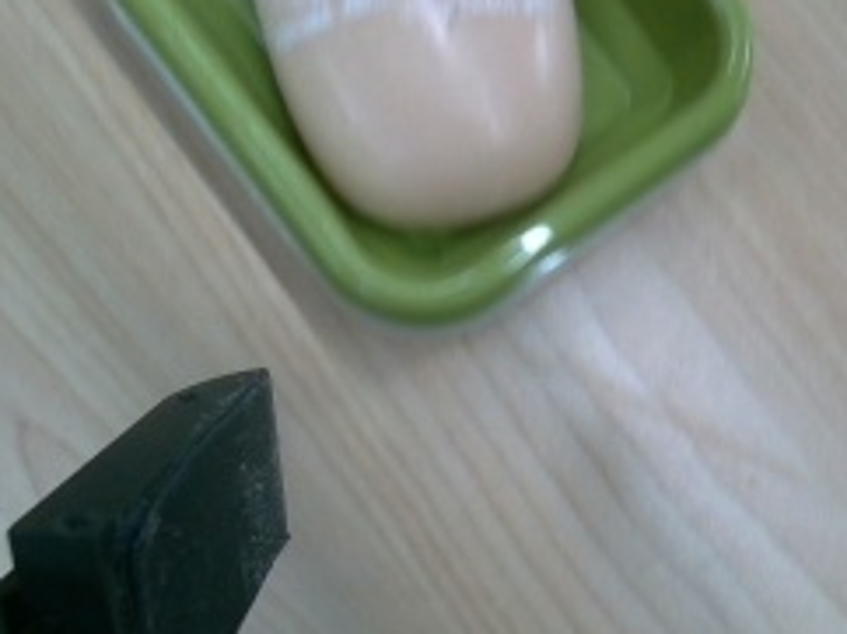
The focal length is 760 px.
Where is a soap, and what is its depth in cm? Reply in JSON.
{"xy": [421, 54], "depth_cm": 13.2}
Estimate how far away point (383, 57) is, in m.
0.132
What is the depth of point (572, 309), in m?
0.170
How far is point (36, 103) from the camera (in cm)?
15.9
